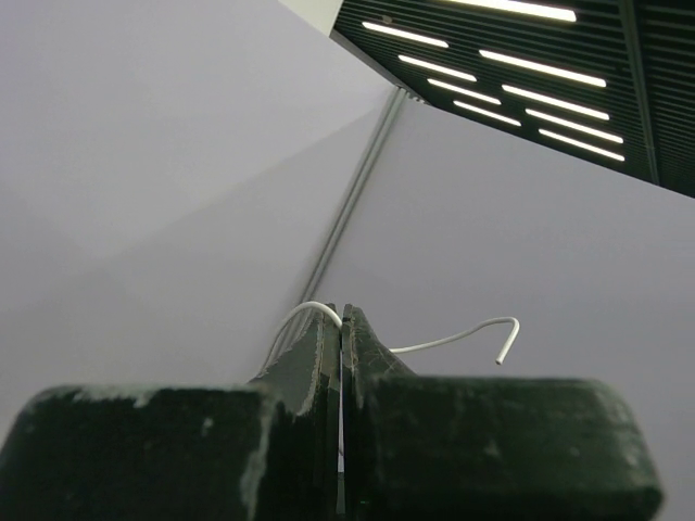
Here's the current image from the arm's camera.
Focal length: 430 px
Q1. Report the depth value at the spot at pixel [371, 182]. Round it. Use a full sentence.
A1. Relative to the camera, the spot at pixel [371, 182] sits at a depth of 1.07 m.

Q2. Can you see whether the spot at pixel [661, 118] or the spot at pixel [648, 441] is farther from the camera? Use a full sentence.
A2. Of the two, the spot at pixel [661, 118] and the spot at pixel [648, 441], the farther is the spot at pixel [661, 118].

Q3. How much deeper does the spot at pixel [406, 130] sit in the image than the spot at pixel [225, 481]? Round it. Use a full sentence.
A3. Along the optical axis, the spot at pixel [406, 130] lies beyond the spot at pixel [225, 481] by 0.98 m.

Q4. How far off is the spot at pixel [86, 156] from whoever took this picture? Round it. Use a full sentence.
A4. The spot at pixel [86, 156] has a depth from the camera of 0.64 m.

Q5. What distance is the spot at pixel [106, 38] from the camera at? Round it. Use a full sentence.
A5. The z-distance from the camera to the spot at pixel [106, 38] is 0.58 m.

